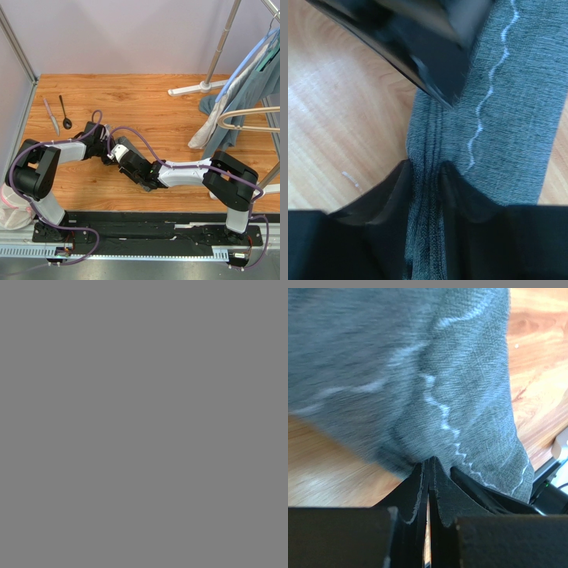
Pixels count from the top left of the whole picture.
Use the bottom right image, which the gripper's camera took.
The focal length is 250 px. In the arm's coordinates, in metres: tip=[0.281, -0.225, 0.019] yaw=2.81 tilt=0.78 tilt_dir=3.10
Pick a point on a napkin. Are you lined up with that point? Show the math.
Napkin: pixel (411, 375)
Where the gripper would land, going straight down: (415, 452)
Offset right in the image: about -0.006 m
Offset up in the image: about 0.056 m
Image right, in the arm's axes = (cos(yaw), sin(yaw)) = (cos(2.81), sin(2.81)) = (-0.946, 0.326)
Image up, in the arm's axes = (-sin(yaw), cos(yaw)) = (-0.326, -0.946)
Move = offset right * image right + offset up * image up = -0.006 * (-0.946, 0.326) + 0.056 * (-0.326, -0.946) = (-0.013, -0.055) m
Target = tip + move = (0.281, -0.225) + (-0.013, -0.055) = (0.268, -0.280) m
Distance to move = sqrt((-0.013)^2 + (-0.055)^2) = 0.057 m
Lined up (within 0.02 m)? 0.057 >= 0.02, so no
